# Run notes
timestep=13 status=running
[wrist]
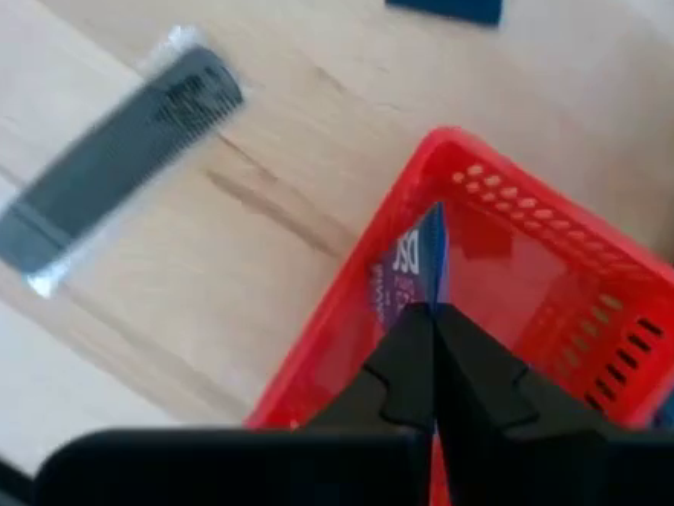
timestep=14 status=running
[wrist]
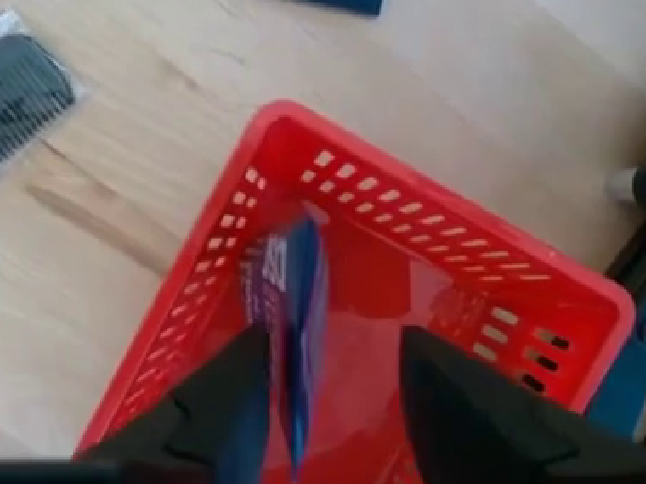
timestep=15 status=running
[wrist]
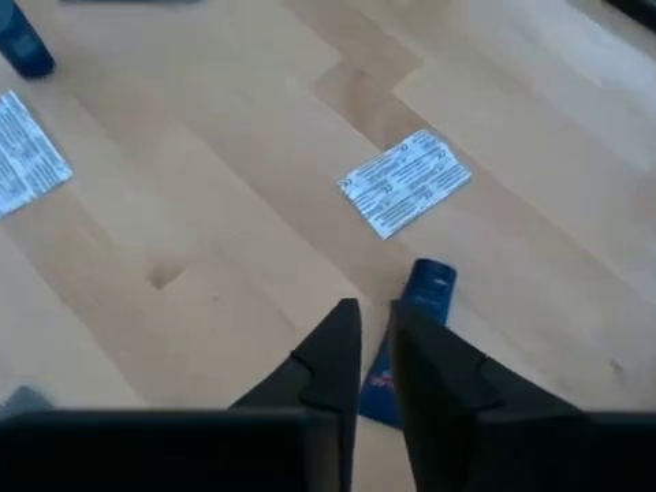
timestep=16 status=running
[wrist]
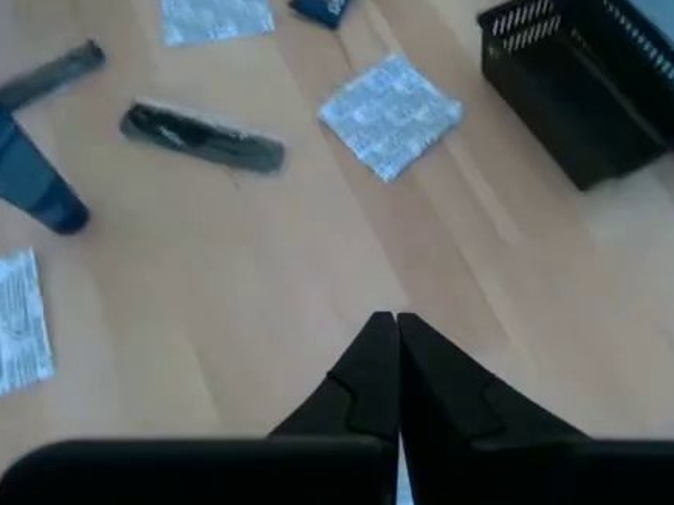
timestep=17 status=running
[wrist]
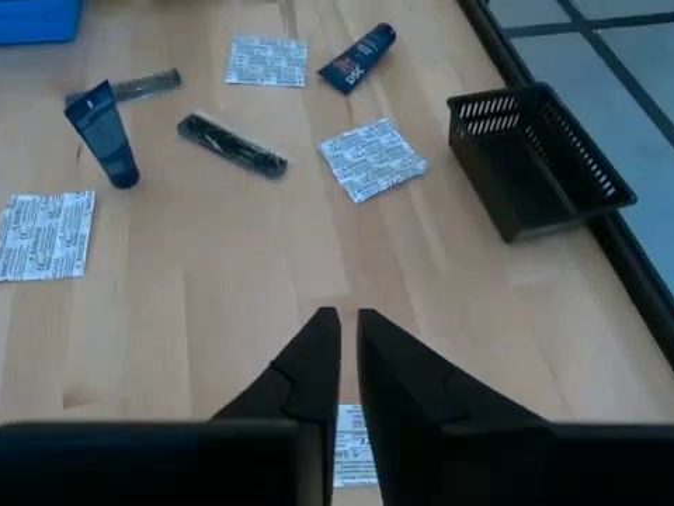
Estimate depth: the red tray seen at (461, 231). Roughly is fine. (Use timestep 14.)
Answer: It's 15 centimeters away.
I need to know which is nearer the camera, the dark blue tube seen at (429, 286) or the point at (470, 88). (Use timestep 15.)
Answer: Should be the dark blue tube seen at (429, 286).
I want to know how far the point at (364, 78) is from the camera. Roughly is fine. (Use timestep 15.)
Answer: Maybe 37 centimeters.
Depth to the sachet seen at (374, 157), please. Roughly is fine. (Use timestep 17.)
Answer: The camera is 47 centimeters from the sachet seen at (374, 157).
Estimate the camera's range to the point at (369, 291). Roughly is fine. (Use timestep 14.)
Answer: Maybe 20 centimeters.
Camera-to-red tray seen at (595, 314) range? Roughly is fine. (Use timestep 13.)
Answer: 20 centimeters, roughly.
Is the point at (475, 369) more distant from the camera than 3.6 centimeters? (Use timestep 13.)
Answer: yes
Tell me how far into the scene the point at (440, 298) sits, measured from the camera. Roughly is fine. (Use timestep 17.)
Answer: 40 centimeters from the camera.
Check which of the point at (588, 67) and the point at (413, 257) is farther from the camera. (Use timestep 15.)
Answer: The point at (588, 67) sits farther back.
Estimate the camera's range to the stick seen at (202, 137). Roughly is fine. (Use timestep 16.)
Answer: I'd say 38 centimeters.
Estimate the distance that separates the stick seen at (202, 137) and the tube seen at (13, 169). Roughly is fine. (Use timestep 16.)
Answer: My estimate is 13 centimeters.
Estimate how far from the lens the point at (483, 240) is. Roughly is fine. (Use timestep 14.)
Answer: The camera is 15 centimeters from the point at (483, 240).
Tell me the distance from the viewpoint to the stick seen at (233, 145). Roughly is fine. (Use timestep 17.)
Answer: It's about 46 centimeters away.
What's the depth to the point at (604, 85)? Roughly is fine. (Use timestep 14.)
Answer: About 20 centimeters.
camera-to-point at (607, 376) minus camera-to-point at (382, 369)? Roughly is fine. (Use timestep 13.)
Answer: My estimate is 11 centimeters.
